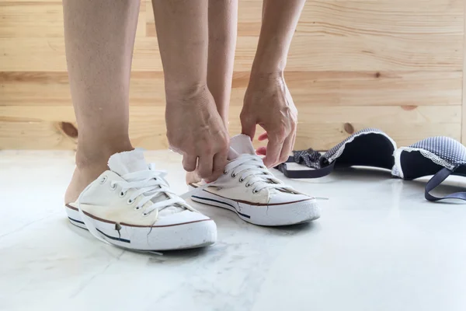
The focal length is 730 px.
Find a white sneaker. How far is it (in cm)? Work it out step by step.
Pixel: (139, 209)
Edge pixels: (85, 190), (215, 235)
Size in the image = √((215 - 85)² + (235 - 190)²) = 138 px
Actual size ≈ 22.0 cm
Distance = focal length × actual size / size in the image = 730 × 22.0 / 138 = 116.4 cm
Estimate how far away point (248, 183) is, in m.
1.313
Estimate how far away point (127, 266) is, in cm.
107.6
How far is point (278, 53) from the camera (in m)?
1.383
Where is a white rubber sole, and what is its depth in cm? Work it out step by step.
Pixel: (149, 232)
Edge pixels: (70, 221), (216, 239)
Size in the image = √((216 - 70)² + (239 - 221)²) = 147 px
Actual size ≈ 22.5 cm
Distance = focal length × actual size / size in the image = 730 × 22.5 / 147 = 111.7 cm
